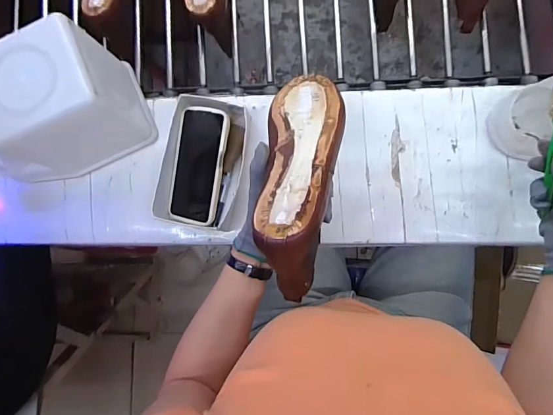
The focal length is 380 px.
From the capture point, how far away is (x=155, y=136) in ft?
1.97

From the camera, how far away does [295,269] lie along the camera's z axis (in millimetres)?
363

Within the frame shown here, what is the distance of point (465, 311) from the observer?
625mm

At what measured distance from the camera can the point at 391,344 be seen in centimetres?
33.1

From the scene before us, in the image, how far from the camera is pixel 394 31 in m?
0.78

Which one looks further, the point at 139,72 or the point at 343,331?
the point at 139,72

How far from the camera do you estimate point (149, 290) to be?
54.74 inches

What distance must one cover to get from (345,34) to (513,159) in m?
0.44

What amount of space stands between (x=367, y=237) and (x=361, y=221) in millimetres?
25

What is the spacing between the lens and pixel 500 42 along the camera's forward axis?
0.75 m

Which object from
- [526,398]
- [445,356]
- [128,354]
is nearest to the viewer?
[445,356]

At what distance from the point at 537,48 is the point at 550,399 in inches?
21.46

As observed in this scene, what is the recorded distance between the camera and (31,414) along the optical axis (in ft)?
2.58

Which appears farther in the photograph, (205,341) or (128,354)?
(128,354)

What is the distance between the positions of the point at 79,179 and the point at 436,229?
563mm

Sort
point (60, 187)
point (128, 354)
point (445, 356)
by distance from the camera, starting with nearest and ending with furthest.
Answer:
point (445, 356) → point (60, 187) → point (128, 354)

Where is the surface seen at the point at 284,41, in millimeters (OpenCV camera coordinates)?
(17, -356, 809)

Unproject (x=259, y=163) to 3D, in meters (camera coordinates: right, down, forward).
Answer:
(-0.017, -0.046, 0.387)

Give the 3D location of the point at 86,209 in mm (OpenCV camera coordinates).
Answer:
(-304, 3, 618)

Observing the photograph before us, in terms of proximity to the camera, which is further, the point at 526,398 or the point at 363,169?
the point at 363,169

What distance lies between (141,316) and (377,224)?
1.17 metres

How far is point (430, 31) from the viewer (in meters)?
0.76

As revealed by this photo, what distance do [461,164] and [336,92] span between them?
0.855 feet
